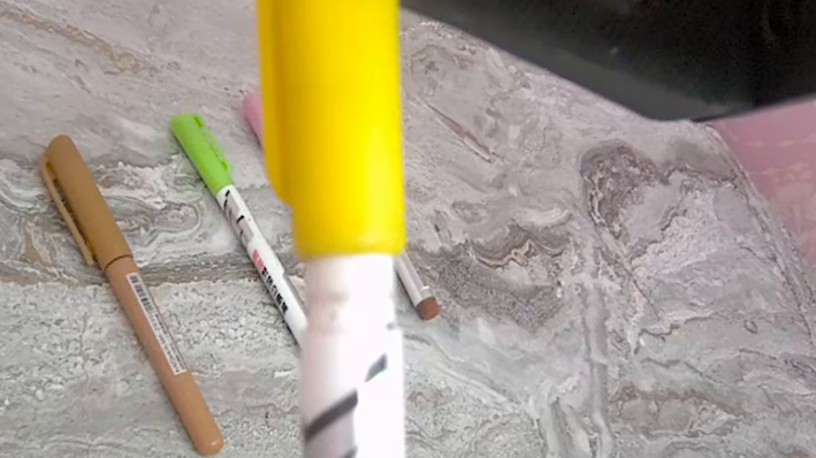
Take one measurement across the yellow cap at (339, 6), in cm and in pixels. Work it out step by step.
Physical size ≈ 1.3 cm
Endpoints: (256, 8), (399, 5)
Size in the image = sqrt((399 - 256)^2 + (8 - 5)^2) = 143 px
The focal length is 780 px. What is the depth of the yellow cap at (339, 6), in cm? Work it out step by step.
Depth = focal length * physical size / size in the image = 780 * 1.3 / 143 = 7.1 cm
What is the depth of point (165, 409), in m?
0.295
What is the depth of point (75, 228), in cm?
31.0
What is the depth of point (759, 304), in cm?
56.2
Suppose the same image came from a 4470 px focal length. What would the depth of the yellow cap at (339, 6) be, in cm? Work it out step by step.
Depth = focal length * physical size / size in the image = 4470 * 1.3 / 143 = 40.6 cm
